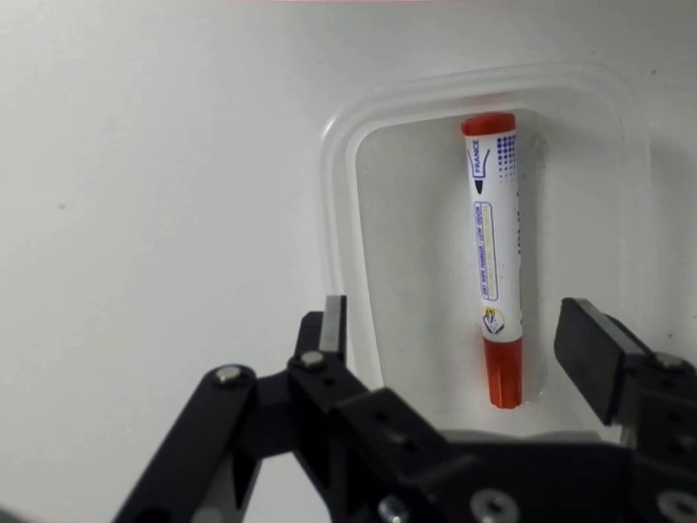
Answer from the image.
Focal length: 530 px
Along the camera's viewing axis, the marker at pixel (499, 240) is 21.3 centimetres out.
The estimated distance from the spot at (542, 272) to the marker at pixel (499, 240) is 4.0 centimetres.
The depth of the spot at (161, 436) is 26.2 centimetres.
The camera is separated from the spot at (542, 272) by 23.9 centimetres.
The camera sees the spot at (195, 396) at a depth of 11.0 centimetres.
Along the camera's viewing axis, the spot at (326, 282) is 23.9 centimetres out.
